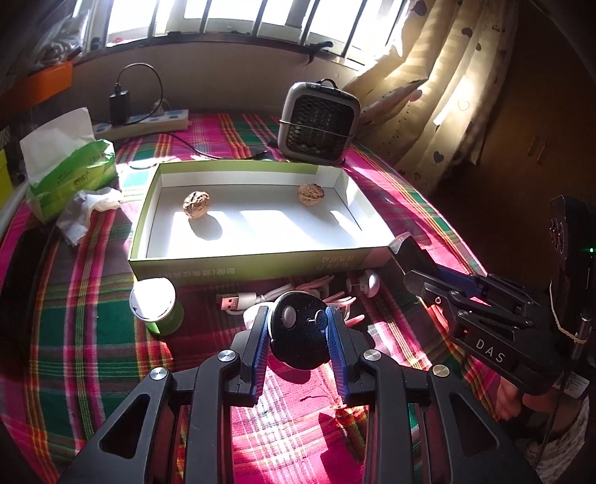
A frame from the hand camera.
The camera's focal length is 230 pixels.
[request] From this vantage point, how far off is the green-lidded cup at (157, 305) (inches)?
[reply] 4.8in
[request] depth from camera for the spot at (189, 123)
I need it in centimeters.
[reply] 39.1cm
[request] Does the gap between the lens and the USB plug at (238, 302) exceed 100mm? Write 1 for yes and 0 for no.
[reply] 1
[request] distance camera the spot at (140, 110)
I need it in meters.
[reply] 0.401m
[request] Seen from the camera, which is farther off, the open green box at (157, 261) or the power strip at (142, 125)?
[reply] the power strip
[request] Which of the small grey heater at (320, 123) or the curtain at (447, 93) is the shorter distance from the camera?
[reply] the small grey heater
